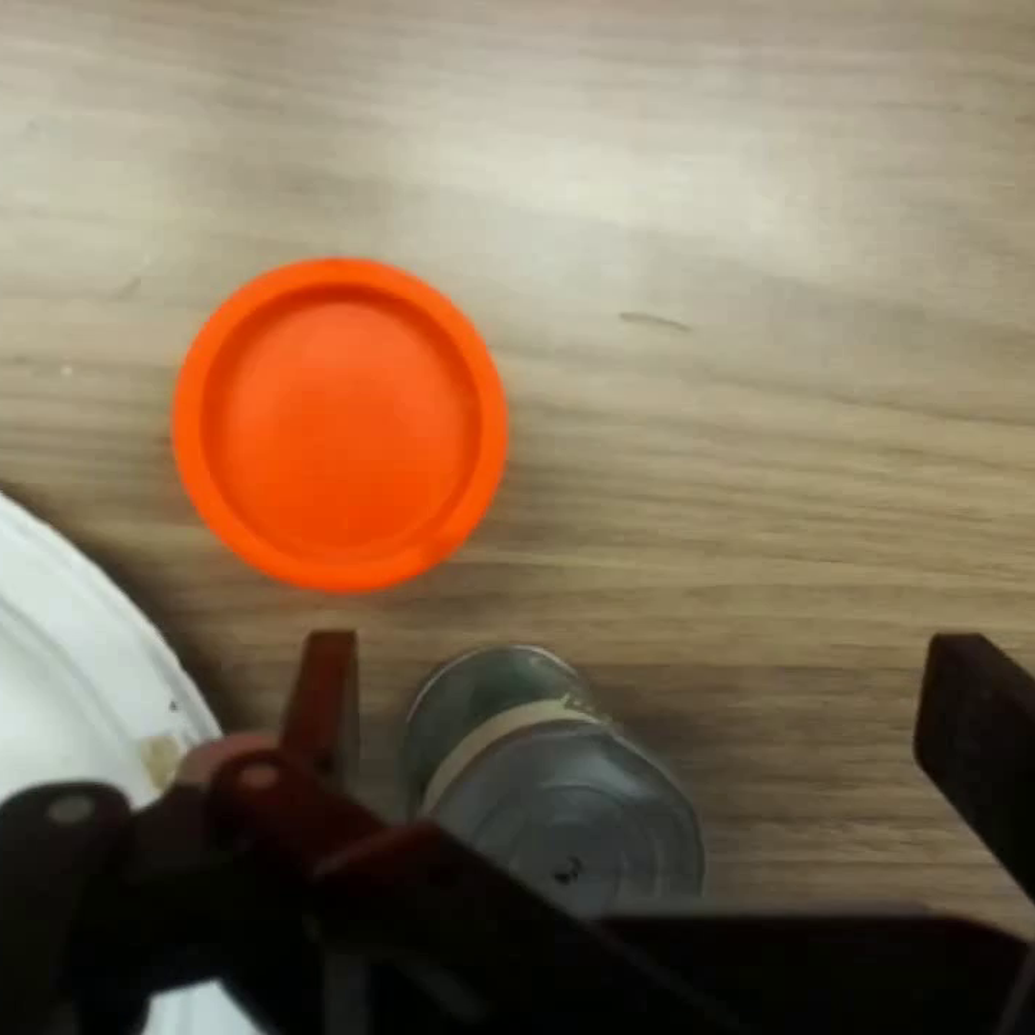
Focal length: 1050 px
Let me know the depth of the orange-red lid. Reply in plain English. 0.162 m or so.
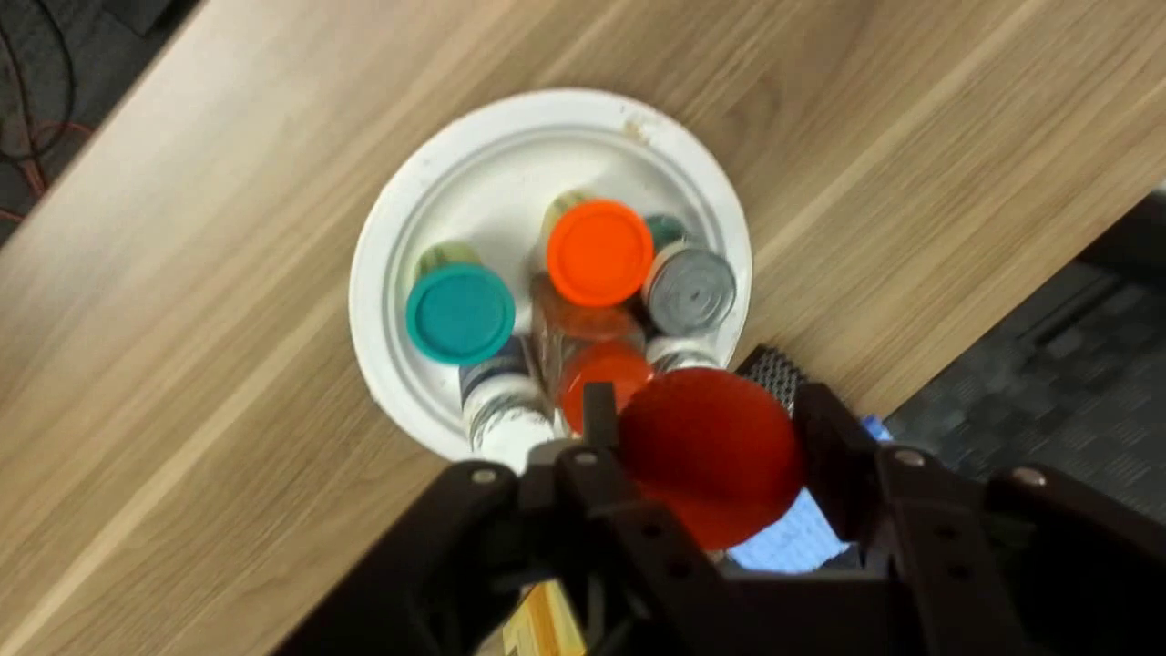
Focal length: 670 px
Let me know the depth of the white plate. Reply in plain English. 0.333 m or so.
